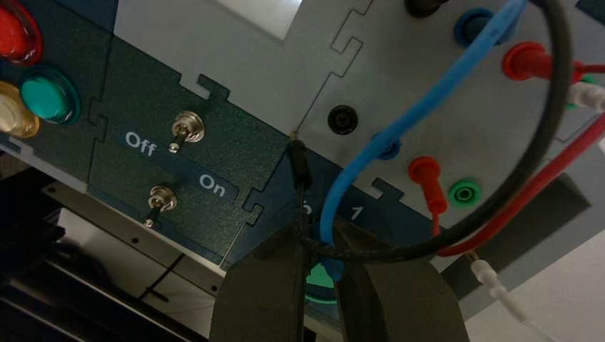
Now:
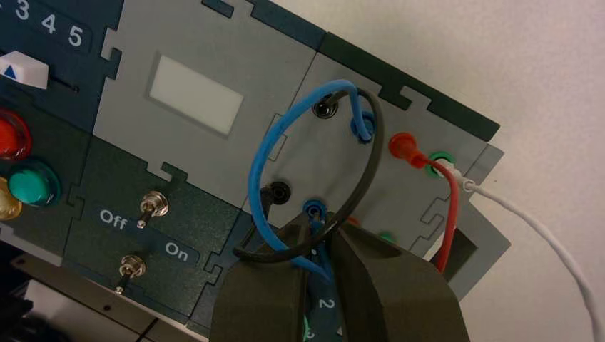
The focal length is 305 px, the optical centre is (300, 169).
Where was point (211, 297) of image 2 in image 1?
[248, 239]
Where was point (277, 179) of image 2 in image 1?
[343, 102]
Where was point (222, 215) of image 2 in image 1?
[269, 145]
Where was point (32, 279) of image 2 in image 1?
[63, 207]
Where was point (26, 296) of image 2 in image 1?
[58, 223]
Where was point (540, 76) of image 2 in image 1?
out of view
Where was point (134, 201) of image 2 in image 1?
[165, 123]
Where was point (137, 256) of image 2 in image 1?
[167, 188]
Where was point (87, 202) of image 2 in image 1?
[110, 122]
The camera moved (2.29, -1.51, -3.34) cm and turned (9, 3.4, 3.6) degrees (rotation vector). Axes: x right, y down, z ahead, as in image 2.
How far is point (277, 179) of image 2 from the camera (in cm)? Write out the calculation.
Match in image 1: (343, 102)
Lens distortion: small
Corrected for the turn = (343, 102) rotated by (-9, -3.4, -3.6) degrees = (321, 149)
Parallax in x = 321 − 277 = 44 px
Pixels from centre = 321 − 300 = 21 px
Depth = (focal length × move right − pixels from centre × move ahead) / parallax = (305 × 2.29 − 21 × (-3.34)) / 44 = (698.45 − (-70.14)) / 44 = 768.59 / 44 = 17.5 cm
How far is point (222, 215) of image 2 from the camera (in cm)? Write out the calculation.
Match in image 1: (269, 145)
Lens distortion: small
Corrected for the turn = (269, 145) rotated by (-9, -3.4, -3.6) degrees = (251, 196)
Parallax in x = 251 − 222 = 29 px
Pixels from centre = 251 − 300 = -49 px
Depth = (focal length × move right − pixels from centre × move ahead) / parallax = (305 × 2.29 − (-49) × (-3.34)) / 29 = (698.45 − 163.66) / 29 = 534.79 / 29 = 18.4 cm
